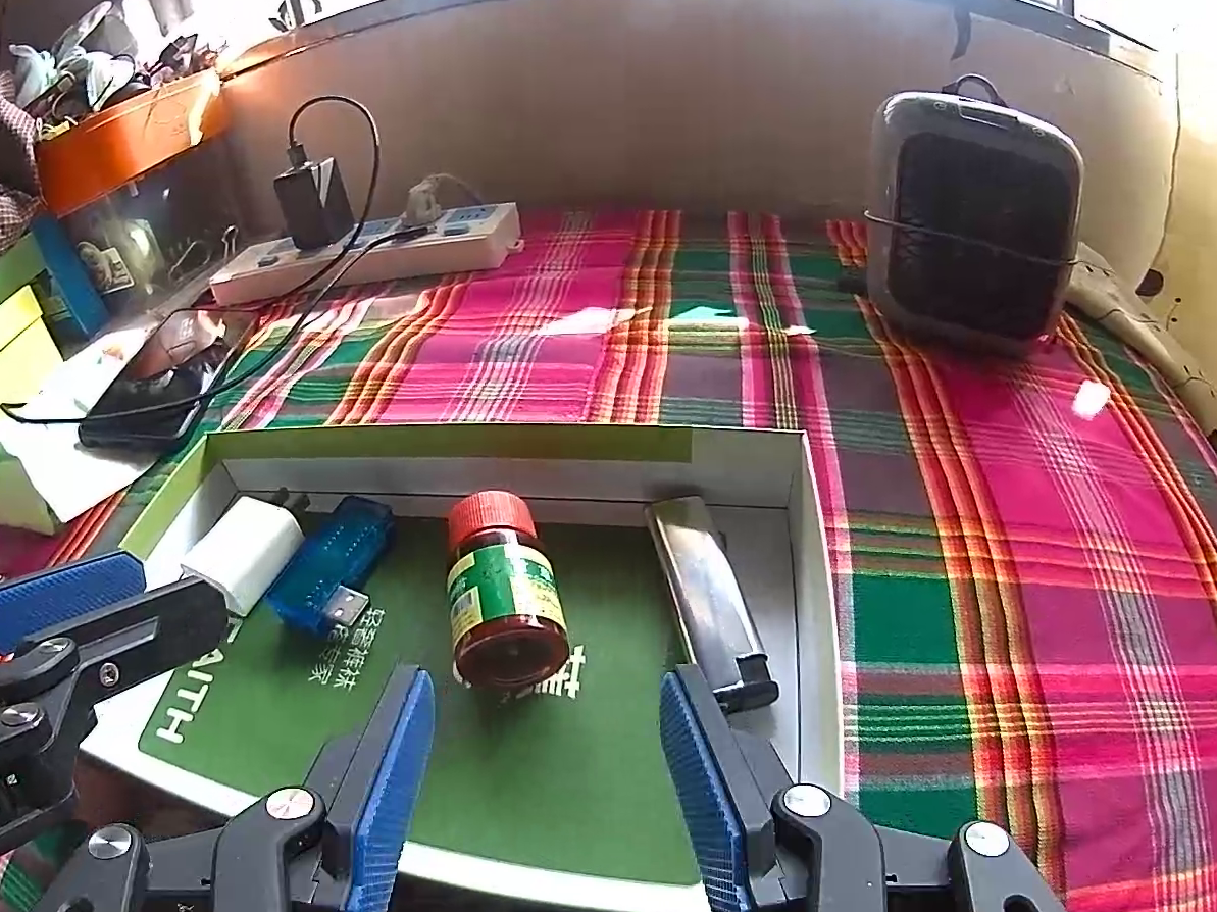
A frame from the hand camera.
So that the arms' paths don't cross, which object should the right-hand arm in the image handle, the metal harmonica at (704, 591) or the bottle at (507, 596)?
The metal harmonica.
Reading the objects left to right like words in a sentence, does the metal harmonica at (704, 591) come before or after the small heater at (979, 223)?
Before.
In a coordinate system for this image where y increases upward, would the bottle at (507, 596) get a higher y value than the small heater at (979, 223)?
No.
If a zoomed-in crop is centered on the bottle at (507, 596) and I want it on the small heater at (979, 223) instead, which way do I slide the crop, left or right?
Right.
